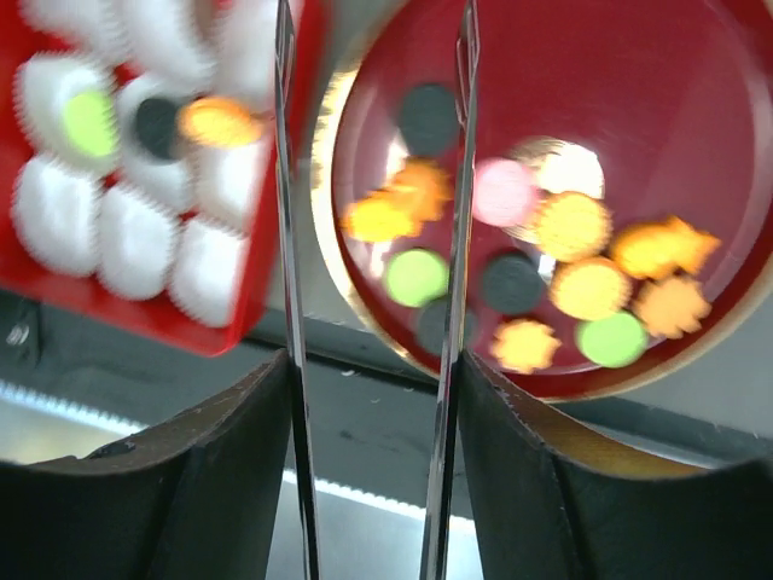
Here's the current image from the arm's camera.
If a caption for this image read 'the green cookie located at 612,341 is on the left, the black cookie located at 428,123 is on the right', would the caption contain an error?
Yes
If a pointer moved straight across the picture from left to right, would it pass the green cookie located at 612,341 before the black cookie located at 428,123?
No
